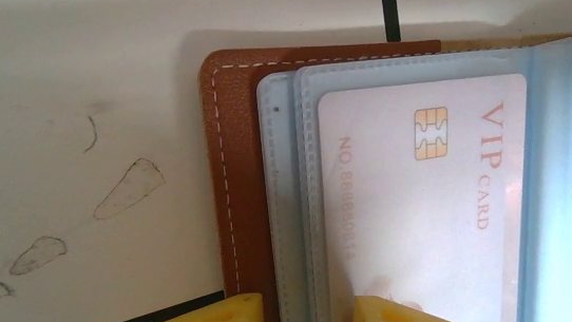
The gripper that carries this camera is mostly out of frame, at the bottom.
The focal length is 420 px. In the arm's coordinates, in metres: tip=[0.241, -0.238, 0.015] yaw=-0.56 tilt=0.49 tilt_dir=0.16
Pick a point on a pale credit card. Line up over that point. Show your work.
Pale credit card: pixel (420, 213)
Going straight down, the gripper lands at: (308, 315)
Error right in the image ≈ 0.025 m
Error up in the image ≈ 0.022 m
Image right, in the arm's axes = (cos(yaw), sin(yaw)) = (cos(-0.56), sin(-0.56)) = (0.847, -0.531)
Image up, in the arm's axes = (-sin(yaw), cos(yaw)) = (0.531, 0.847)
Move = error right × image right + error up × image up = 0.025 × (0.847, -0.531) + 0.022 × (0.531, 0.847) = (0.033, 0.005) m
Goal = tip + move = (0.241, -0.238) + (0.033, 0.005) = (0.274, -0.233) m
Distance to move = √(0.033² + 0.005²) = 0.033 m
Lined up before moving (within 0.02 m)? 0.033 ≥ 0.02, so no
